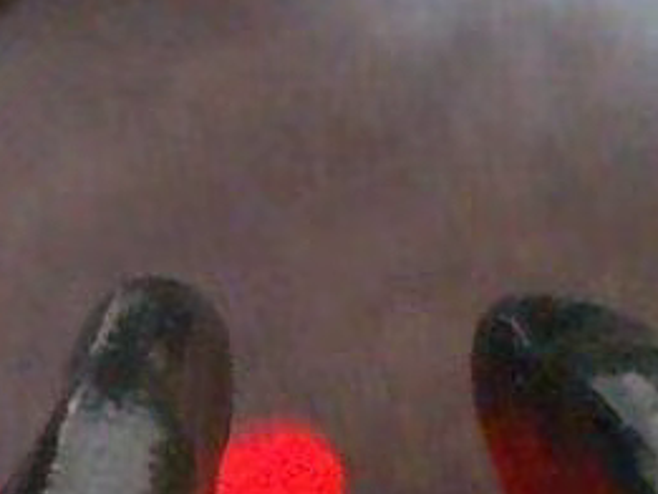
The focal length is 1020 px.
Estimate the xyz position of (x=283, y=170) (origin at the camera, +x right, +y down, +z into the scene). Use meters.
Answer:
(-0.012, -0.020, 0.267)

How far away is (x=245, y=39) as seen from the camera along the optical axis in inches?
12.76

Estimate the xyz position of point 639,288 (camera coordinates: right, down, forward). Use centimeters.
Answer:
(6.6, 0.9, 22.6)

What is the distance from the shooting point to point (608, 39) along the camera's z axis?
29.8 cm

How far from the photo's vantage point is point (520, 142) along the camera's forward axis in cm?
26.5

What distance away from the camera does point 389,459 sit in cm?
20.2

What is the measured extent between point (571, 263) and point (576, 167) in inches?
1.28

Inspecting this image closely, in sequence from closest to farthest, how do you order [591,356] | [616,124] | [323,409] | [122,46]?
[591,356] < [323,409] < [616,124] < [122,46]

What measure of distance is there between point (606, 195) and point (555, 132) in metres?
0.027

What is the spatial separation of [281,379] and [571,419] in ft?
0.470

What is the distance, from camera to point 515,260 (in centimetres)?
23.5

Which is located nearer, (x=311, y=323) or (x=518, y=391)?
(x=518, y=391)

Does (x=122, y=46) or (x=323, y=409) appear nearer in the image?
(x=323, y=409)

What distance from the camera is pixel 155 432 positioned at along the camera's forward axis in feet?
0.221

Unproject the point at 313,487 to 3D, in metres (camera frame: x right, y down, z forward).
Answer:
(-0.003, 0.042, 0.174)

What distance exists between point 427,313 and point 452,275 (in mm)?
12

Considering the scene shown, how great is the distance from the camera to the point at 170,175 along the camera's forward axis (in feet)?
0.887

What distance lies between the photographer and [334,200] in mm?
256

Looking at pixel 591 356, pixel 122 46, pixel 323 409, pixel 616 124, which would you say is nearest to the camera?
pixel 591 356

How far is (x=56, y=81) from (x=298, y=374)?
5.95 inches

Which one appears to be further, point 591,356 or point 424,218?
point 424,218

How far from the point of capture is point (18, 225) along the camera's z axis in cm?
26.2

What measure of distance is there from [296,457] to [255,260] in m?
0.072
